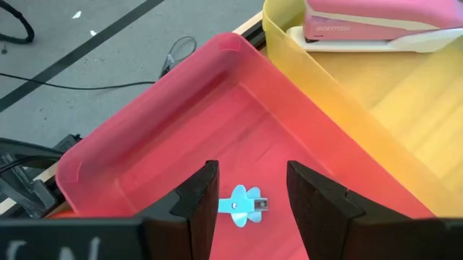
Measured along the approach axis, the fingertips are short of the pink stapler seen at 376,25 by 15 cm.
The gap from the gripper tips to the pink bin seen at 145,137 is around 16 cm.
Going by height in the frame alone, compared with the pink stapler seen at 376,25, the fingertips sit lower.
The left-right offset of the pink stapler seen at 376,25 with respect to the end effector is 13 cm right.
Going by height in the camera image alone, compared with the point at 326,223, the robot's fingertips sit higher.
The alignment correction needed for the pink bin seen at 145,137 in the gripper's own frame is 10 cm left and 3 cm down.
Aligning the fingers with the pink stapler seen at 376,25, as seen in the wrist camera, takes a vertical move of 8 cm up.
